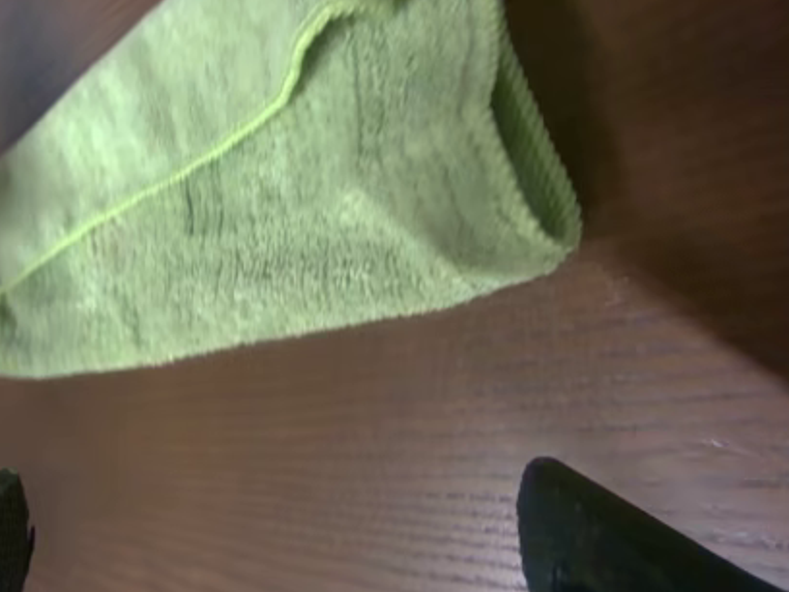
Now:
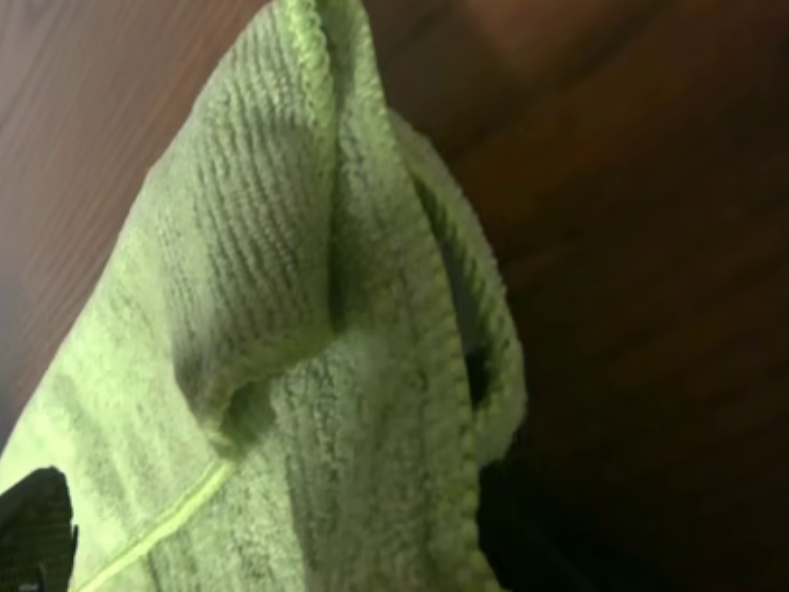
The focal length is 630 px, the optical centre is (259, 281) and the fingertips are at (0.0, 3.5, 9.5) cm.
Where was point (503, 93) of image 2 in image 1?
out of view
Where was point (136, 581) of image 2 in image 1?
[170, 207]
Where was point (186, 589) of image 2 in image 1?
[212, 212]
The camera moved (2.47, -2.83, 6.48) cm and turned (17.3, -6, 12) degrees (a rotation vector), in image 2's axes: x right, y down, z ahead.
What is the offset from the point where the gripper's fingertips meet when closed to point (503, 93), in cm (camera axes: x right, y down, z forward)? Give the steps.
In image 1: out of view, so can't triangulate
Depth ≈ 9.8 cm
Right of the camera = (x - centre x) · depth / focal length = (503 - 259) · 9.8 / 630 = 3.8 cm
Down from the camera = (y - centre y) · depth / focal length = (93 - 281) · 9.8 / 630 = -2.9 cm
Offset = (right, down, depth) - fingertips = (3.8, -2.9, 9.8) - (0.0, 3.5, 9.5) = (3.8, -6.4, 0.3) cm
Between the fingers? no
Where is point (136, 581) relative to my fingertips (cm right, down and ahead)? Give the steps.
In image 1: (170, 207)
Lens distortion: small
Without the rotation = (170, 207) rotated by (-17.3, 6, -12) degrees = (242, 411)
Parallax in y = 411 - 581 = -170 px
Pixels from centre = 411 - 281 = 130 px
Depth = (focal length · move down - pixels from centre · move ahead) / parallax = (630 · (-2.83) - 130 · 6.48) / (-170) = (-1782.9 - 842.4) / (-170) = -2625.3 / (-170) = 15.4 cm
Right of the camera = (x - centre x) · depth / focal length = (136 - 259) · 15.4 / 630 = -3.0 cm
Down from the camera = (y - centre y) · depth / focal length = (581 - 281) · 15.4 / 630 = 7.3 cm
Offset = (right, down, depth) - fingertips = (-3.0, 7.3, 15.4) - (0.0, 3.5, 9.5) = (-3.0, 3.8, 5.9) cm
Between the fingers? no
